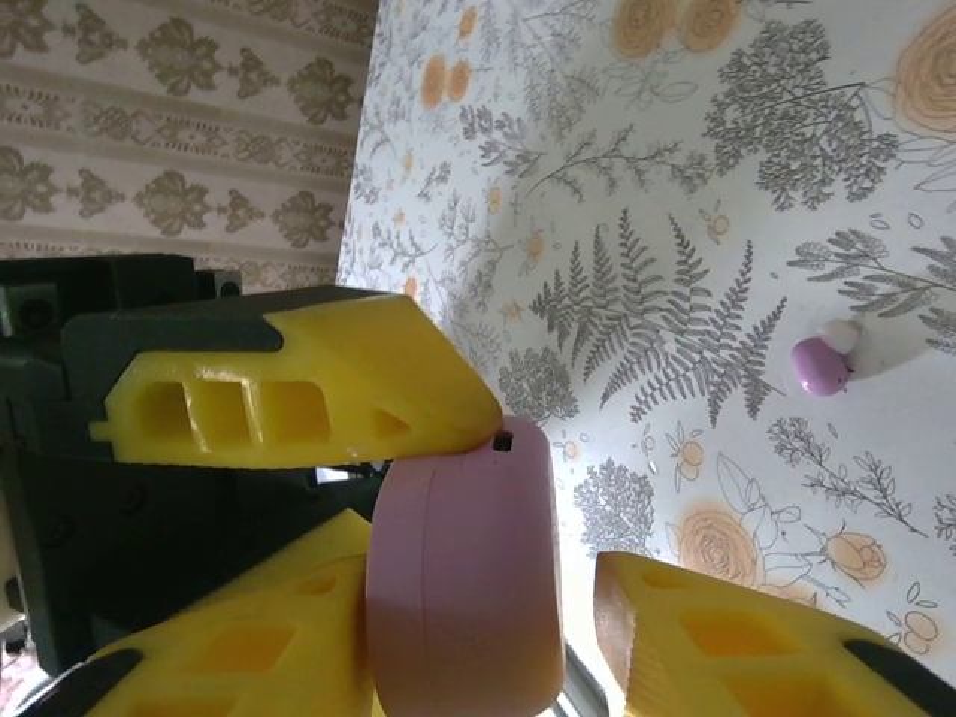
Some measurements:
Q: Next: overall length of the lilac earbud. Use metres.
A: 0.026m
